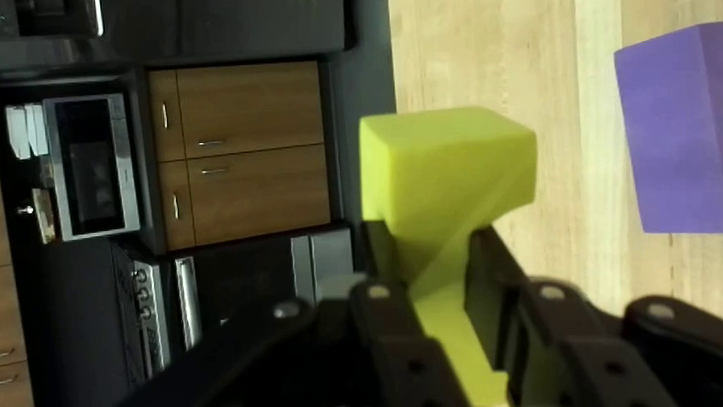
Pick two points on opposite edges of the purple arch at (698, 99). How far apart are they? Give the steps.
Actual span ~ 7.6 cm
Edge pixels: (687, 28), (721, 233)
Span in pixels = sqrt((721 - 687)**2 + (233 - 28)**2) = 208 px
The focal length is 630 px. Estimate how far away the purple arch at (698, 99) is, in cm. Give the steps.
Distance = focal length * actual span / span in pixels = 630 * 7.6 / 208 = 23.0 cm
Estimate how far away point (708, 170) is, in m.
0.23
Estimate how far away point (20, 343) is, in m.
2.54
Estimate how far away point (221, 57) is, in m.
2.36
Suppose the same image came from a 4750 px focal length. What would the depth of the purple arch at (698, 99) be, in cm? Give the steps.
Distance = focal length * actual span / span in pixels = 4750 * 7.6 / 208 = 173.6 cm
